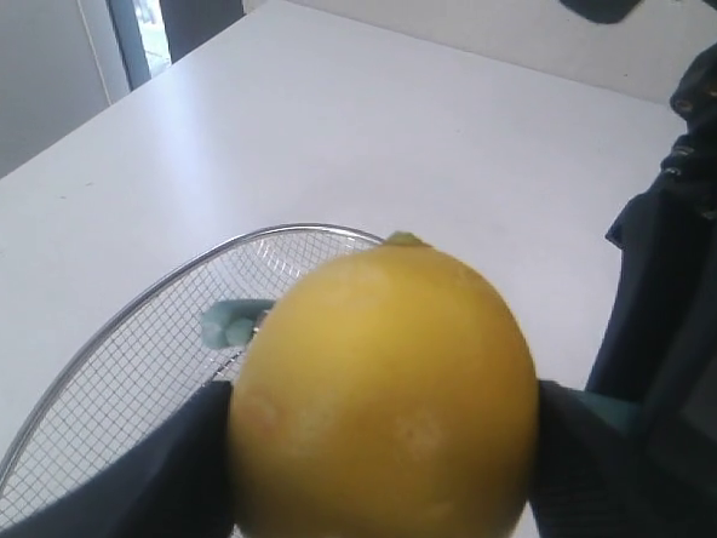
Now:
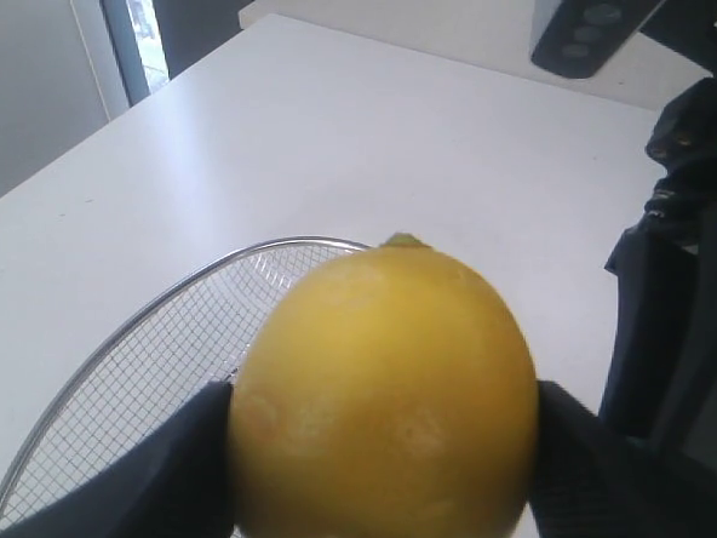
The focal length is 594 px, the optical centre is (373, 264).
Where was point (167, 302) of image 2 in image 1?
[168, 286]
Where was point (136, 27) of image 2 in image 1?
[137, 11]
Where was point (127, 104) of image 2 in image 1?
[128, 88]
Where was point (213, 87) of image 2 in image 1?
[216, 72]
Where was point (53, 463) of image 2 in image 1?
[53, 444]
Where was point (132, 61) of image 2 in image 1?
[134, 44]
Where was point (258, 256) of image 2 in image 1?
[260, 242]
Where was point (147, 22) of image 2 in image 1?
[148, 6]
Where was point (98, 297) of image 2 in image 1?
[98, 280]
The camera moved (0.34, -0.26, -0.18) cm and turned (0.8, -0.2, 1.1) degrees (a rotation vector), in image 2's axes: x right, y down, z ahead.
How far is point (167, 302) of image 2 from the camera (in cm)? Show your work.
Same point in image 1: (168, 286)
Lens distortion: small
Without the rotation = (168, 286) rotated by (-0.8, 0.2, -1.1) degrees = (171, 298)
Parallax in x = 171 − 167 = 4 px, too small to triangulate
Depth ≈ 39.3 cm
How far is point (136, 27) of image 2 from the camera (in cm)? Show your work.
Same point in image 1: (137, 11)
Lens distortion: small
Without the rotation = (137, 11) rotated by (-0.8, 0.2, -1.1) degrees = (136, 26)
Parallax in y = 26 − 27 = -1 px, too small to triangulate
Depth ≈ 109.8 cm
